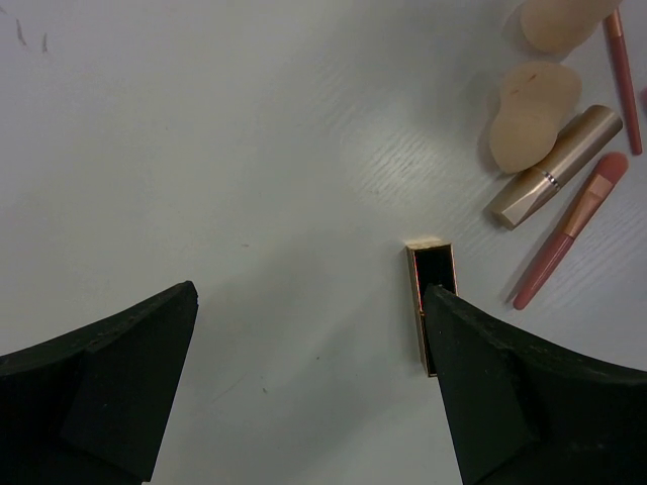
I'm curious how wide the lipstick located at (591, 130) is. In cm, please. Maybe 1.8 centimetres.
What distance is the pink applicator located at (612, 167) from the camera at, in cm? Depth: 22.4 centimetres.
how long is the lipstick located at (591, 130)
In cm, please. Looks like 8.1 centimetres.
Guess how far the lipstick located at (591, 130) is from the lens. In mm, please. Depth: 210 millimetres.
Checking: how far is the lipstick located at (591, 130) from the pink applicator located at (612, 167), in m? They're about 0.030 metres apart.
